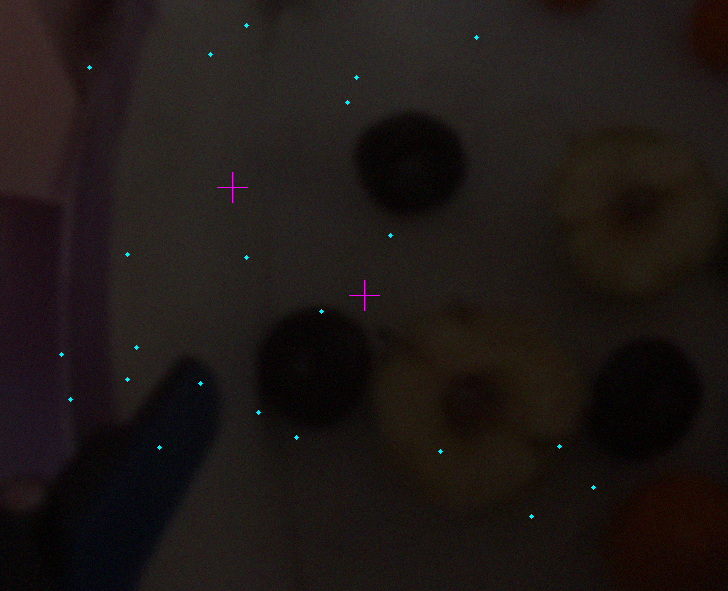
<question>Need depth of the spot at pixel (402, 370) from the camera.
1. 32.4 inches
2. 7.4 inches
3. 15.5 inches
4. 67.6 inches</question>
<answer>2. 7.4 inches</answer>
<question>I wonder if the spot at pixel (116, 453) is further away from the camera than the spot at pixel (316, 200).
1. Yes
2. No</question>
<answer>2. No</answer>
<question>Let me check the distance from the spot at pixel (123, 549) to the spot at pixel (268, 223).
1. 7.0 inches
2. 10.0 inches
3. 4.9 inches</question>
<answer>1. 7.0 inches</answer>
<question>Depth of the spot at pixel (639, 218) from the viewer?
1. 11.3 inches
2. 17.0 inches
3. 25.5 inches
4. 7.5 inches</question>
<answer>4. 7.5 inches</answer>
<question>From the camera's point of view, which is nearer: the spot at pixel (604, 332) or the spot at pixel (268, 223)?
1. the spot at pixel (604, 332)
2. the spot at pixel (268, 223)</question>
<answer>1. the spot at pixel (604, 332)</answer>
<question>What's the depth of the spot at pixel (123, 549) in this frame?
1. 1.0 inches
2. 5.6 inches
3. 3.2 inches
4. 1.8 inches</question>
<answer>3. 3.2 inches</answer>
